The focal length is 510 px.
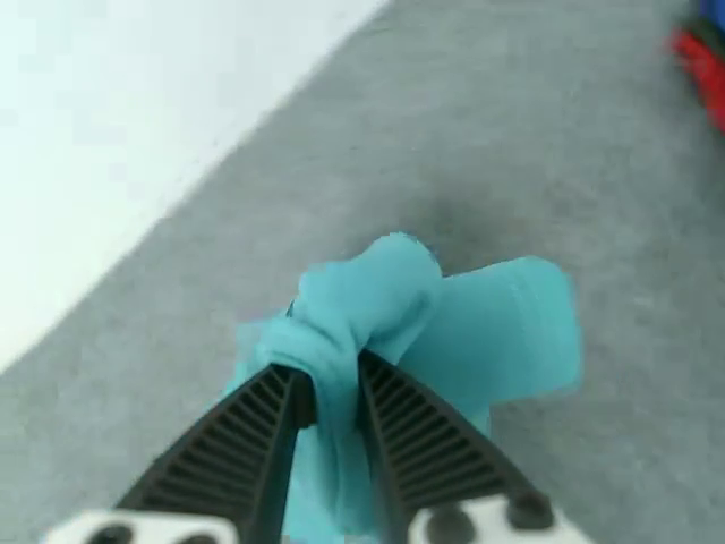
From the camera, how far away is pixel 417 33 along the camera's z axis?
0.45 metres

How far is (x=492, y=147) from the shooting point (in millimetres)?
382

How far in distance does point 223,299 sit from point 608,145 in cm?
31.0

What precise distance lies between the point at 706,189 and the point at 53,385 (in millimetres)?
524

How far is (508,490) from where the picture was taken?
0.08m

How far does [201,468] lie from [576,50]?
1.348 feet

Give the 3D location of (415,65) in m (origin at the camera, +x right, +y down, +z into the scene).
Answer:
(0.045, -0.176, 0.433)

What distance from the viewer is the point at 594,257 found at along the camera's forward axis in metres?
0.33

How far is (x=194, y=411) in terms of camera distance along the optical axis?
1.275 feet

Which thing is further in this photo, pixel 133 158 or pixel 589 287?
pixel 133 158

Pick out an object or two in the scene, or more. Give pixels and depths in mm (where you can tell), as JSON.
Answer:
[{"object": "teal shirt", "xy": [497, 329]}, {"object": "red strip", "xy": [693, 52], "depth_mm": 353}]

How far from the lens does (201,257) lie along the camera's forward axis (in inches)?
17.48

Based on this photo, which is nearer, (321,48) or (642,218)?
(642,218)

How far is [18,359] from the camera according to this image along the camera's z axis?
1.543 feet

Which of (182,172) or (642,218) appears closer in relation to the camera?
(642,218)

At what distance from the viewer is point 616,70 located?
0.38 m

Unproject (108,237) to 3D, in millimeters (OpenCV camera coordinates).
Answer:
(-227, -33, 461)

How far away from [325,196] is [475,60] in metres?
0.16
